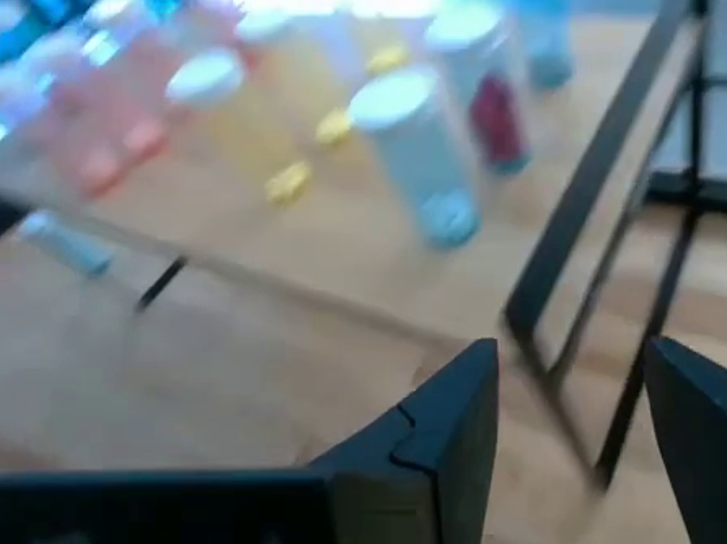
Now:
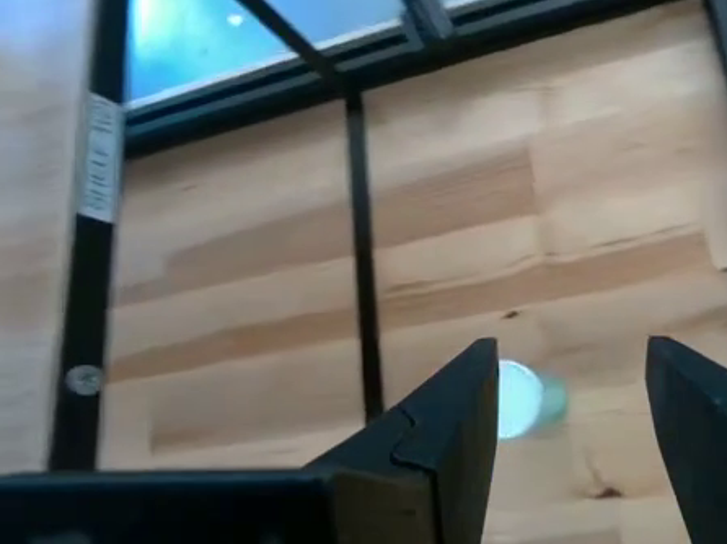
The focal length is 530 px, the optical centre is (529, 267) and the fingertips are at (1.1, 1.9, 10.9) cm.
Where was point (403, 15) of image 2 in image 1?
out of view
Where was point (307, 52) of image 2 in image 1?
[699, 169]
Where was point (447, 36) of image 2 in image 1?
out of view
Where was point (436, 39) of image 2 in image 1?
out of view
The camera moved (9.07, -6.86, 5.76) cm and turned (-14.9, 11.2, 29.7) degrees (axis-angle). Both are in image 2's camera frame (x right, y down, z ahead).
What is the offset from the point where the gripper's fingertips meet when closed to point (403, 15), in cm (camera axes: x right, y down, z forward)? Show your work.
Same point in image 1: out of view, so can't triangulate
Estimated depth ~ 27.8 cm
Right of the camera ~ -6.7 cm
Down from the camera ~ -13.4 cm
From the fingertips = (right, down, depth) - fingertips = (-6.7, -13.4, 27.8) - (1.1, 1.9, 10.9) = (-7.8, -15.3, 16.9) cm
If I closed now, would that point be between the fingertips? no
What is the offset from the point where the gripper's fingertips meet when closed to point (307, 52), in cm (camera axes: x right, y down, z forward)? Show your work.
Same point in image 1: (699, 169)
Lens distortion: small
Corrected for the turn = (699, 169) rotated by (14.9, -11.2, -29.7) degrees = (494, -25)
Parallax in x = 494 - 307 = 187 px
Pixels from centre = 494 - 529 = -35 px
Depth = (focal length * move right - pixels from centre * move ahead) / parallax = (530 * 9.07 - (-35) * 5.76) / 187 = (4807.1 - (-201.6)) / 187 = 5008.7 / 187 = 26.8 cm
Right of the camera = (x - centre x) * depth / focal length = (307 - 529) * 26.8 / 530 = -11.2 cm
Down from the camera = (y - centre y) * depth / focal length = (52 - 267) * 26.8 / 530 = -10.9 cm
From the fingertips = (right, down, depth) - fingertips = (-11.2, -10.9, 26.8) - (1.1, 1.9, 10.9) = (-12.3, -12.8, 15.9) cm
If I closed now, would that point be between the fingertips? no
